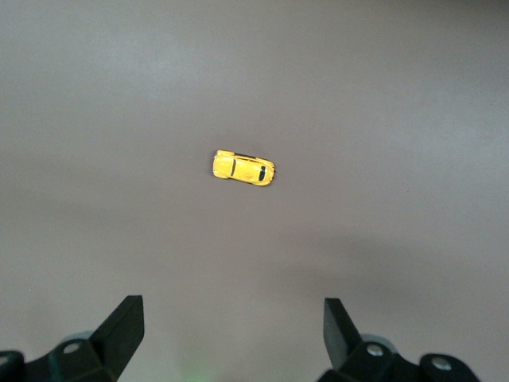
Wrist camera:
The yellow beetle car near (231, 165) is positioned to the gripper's left.
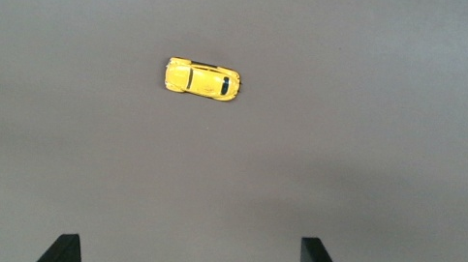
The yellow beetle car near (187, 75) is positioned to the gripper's left.
